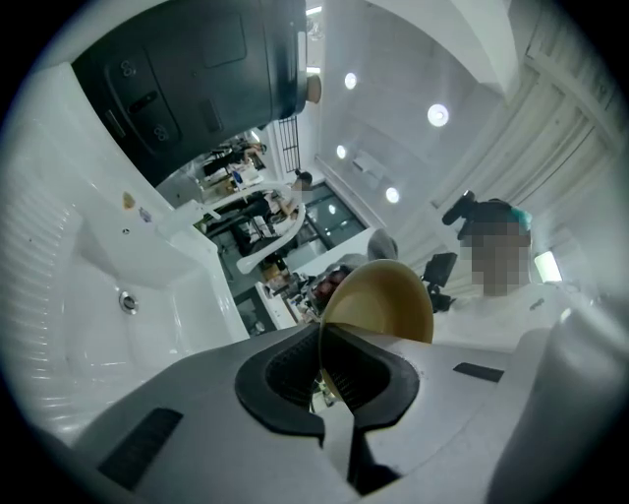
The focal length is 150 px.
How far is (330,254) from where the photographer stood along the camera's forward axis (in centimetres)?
497.2

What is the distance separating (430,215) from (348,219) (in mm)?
4315

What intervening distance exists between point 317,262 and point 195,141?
15.110 feet

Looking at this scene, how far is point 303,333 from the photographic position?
0.088 meters

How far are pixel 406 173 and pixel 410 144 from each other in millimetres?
780

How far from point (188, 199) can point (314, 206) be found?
4.980m

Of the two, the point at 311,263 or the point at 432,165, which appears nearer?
the point at 432,165

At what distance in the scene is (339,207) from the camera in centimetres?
606.2

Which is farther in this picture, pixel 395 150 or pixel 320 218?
pixel 320 218

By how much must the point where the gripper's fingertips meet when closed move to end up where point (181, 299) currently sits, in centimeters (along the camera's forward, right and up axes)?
(26.8, -45.8, -10.8)

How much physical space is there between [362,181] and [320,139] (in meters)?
2.703

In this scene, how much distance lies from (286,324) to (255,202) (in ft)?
4.691

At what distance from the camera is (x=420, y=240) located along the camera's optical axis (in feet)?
6.579

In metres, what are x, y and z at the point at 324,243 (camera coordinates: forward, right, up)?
(5.507, 0.248, 0.267)

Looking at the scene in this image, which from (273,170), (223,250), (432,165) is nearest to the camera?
(223,250)

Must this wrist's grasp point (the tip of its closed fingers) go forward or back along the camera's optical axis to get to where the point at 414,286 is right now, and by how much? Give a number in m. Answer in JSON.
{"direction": "forward", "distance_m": 0.021}

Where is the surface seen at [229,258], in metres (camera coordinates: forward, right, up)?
(2.047, -1.325, -0.113)

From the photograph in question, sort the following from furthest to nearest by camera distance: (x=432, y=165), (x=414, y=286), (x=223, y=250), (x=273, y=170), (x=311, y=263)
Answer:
1. (x=273, y=170)
2. (x=311, y=263)
3. (x=432, y=165)
4. (x=223, y=250)
5. (x=414, y=286)

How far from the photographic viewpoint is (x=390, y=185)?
13.286ft

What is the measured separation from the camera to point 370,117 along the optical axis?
327.5cm

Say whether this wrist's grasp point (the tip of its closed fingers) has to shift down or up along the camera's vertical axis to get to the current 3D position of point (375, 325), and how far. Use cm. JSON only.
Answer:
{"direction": "down", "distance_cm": 2.4}

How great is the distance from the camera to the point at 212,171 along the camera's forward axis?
247.7 cm

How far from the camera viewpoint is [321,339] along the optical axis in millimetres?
99

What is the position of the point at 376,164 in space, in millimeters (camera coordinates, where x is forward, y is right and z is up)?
(4078, 1811, 2654)

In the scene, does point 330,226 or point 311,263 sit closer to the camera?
point 311,263

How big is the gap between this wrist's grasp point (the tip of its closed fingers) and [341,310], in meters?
0.027

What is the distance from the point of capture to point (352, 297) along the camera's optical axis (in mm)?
136
